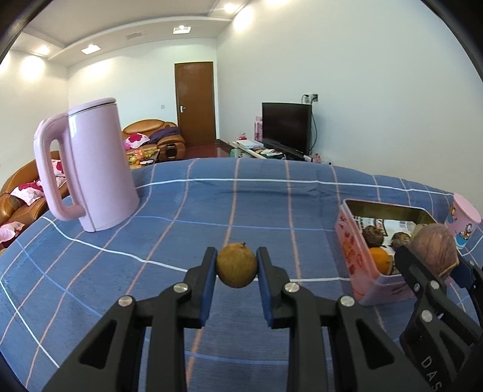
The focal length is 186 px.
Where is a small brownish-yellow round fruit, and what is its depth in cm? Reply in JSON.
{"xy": [237, 266], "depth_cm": 10.5}
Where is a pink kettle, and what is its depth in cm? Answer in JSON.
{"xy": [91, 169], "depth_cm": 21.9}
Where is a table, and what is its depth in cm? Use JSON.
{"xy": [181, 217], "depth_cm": 29.0}
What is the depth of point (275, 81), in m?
1.766
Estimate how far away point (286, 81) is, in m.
1.602
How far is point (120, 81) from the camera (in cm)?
273.5
